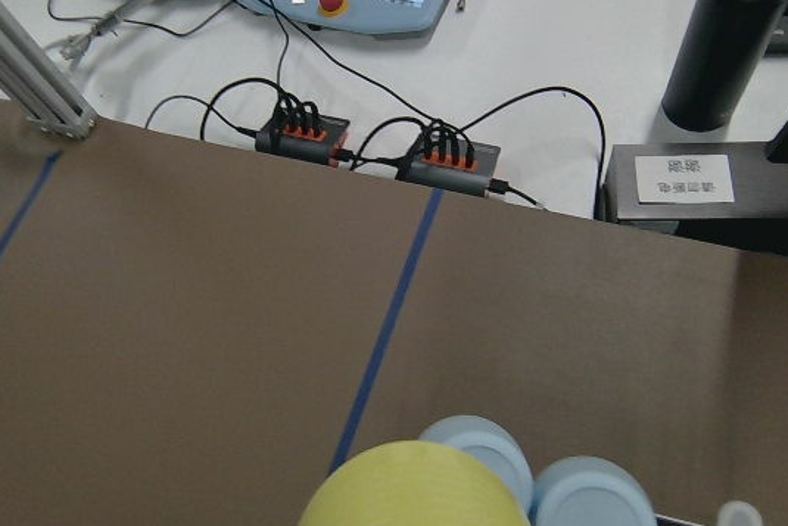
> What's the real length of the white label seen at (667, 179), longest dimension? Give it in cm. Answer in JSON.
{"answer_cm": 8.0}
